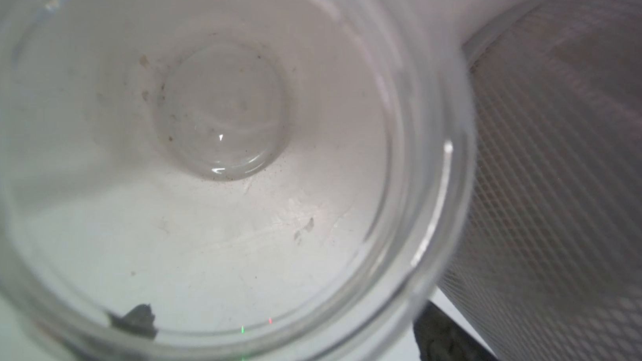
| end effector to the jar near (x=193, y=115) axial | 6.4 centimetres |
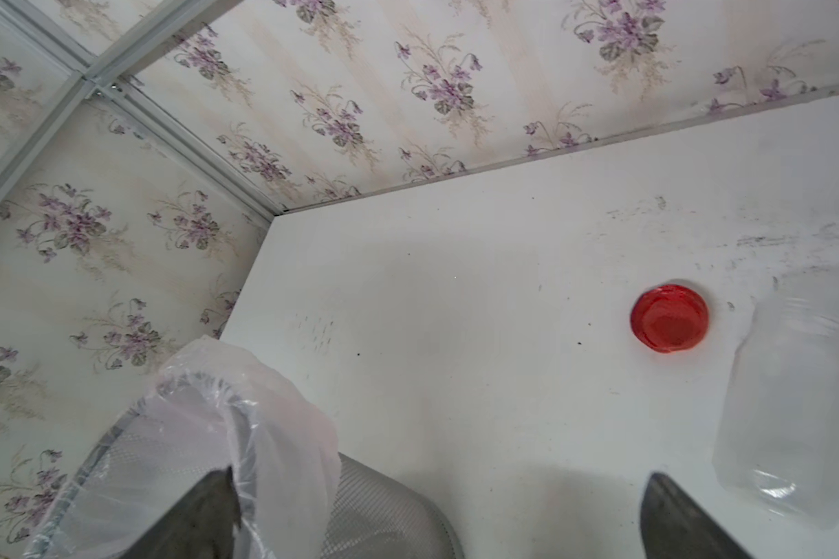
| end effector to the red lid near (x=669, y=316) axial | 29.4 centimetres |
